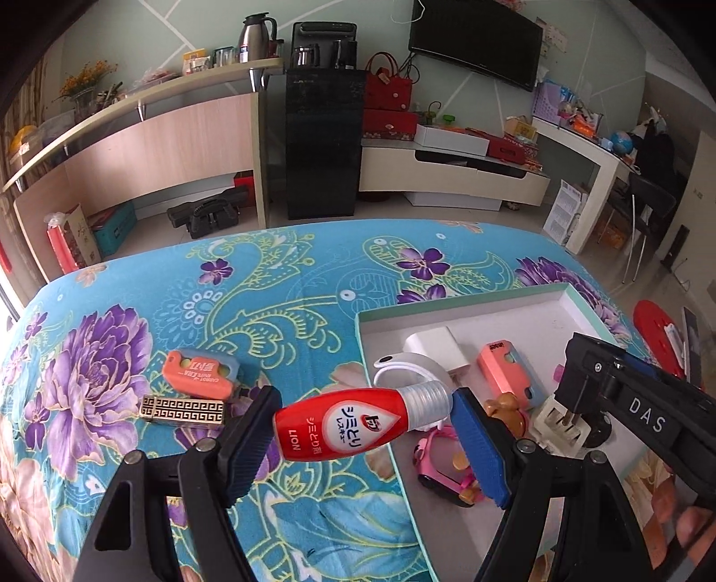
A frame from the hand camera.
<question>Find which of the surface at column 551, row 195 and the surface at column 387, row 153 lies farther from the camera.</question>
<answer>The surface at column 551, row 195</answer>
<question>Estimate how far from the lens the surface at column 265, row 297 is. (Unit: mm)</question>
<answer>266 mm</answer>
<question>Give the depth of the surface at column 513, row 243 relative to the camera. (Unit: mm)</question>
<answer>383 mm</answer>
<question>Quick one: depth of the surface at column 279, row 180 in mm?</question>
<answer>1291 mm</answer>
